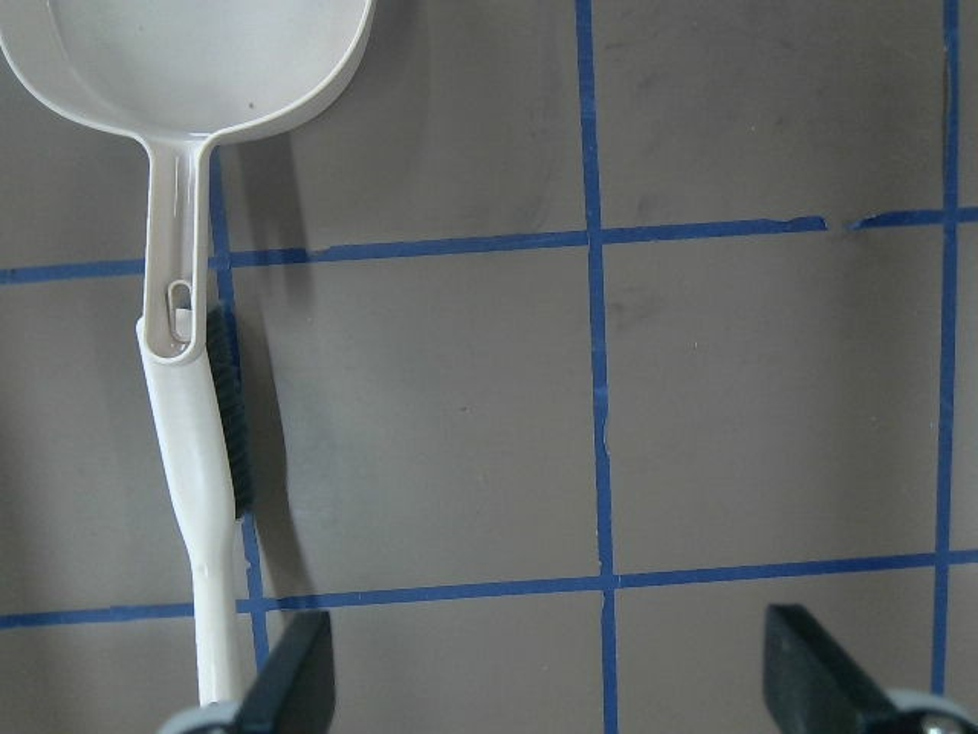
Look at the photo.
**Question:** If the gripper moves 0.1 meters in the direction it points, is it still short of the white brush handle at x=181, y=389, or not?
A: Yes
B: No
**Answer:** A

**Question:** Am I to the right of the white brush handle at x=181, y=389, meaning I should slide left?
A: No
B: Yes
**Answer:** B

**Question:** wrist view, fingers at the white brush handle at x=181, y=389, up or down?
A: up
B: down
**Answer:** A

